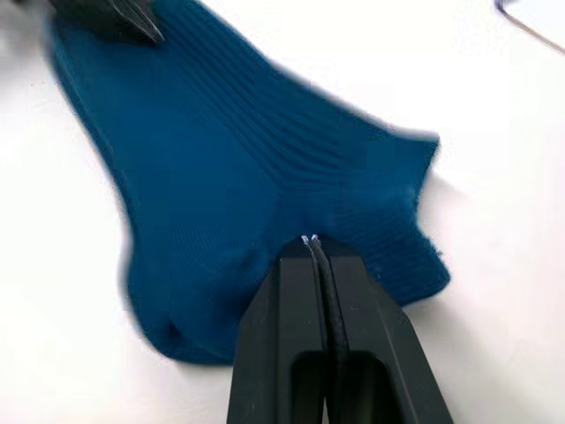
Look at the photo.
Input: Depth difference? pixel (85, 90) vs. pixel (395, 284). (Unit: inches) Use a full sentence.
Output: Compared with pixel (395, 284), pixel (85, 90) is farther from the lens by 2.1 inches.
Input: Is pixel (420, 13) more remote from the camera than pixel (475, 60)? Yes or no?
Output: yes
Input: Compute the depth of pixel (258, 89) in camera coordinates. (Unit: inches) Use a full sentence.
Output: Pixel (258, 89) is at a depth of 5.7 inches.
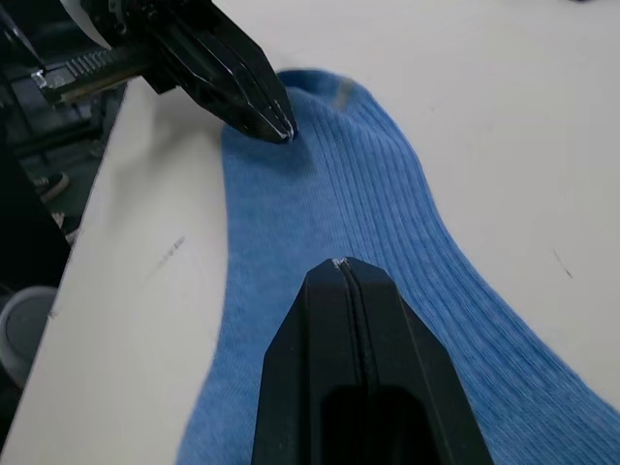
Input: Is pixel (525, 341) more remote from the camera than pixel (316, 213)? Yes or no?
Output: no
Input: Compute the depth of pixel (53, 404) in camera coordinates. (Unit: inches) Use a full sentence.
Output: Pixel (53, 404) is at a depth of 4.3 inches.
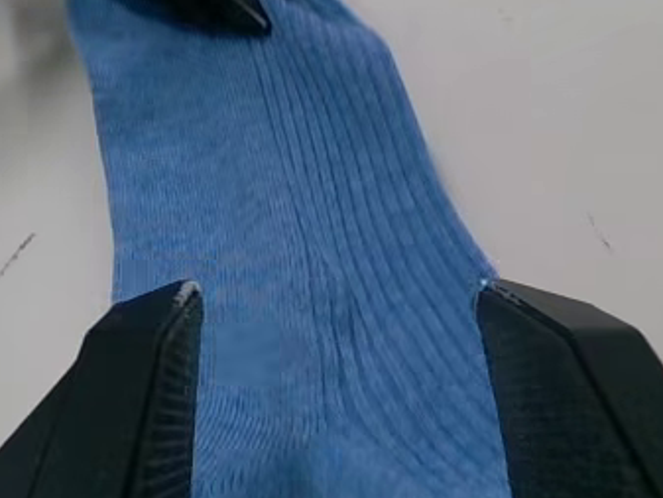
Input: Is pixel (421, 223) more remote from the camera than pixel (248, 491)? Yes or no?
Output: yes
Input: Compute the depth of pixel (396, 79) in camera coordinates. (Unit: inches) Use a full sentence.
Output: Pixel (396, 79) is at a depth of 7.4 inches.
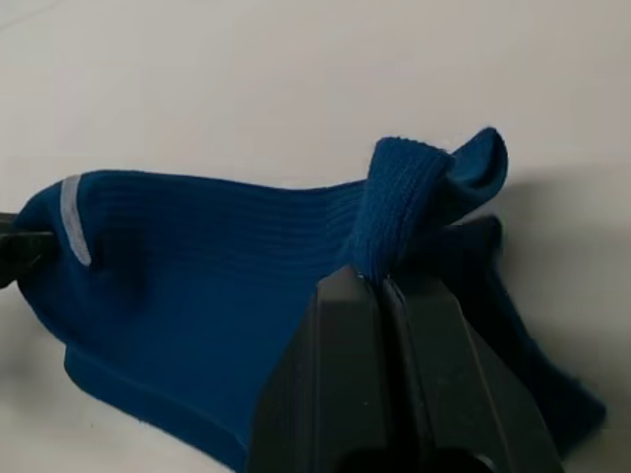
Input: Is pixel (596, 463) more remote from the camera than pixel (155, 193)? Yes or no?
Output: no
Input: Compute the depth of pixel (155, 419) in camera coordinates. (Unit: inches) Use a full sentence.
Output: Pixel (155, 419) is at a depth of 7.6 inches.
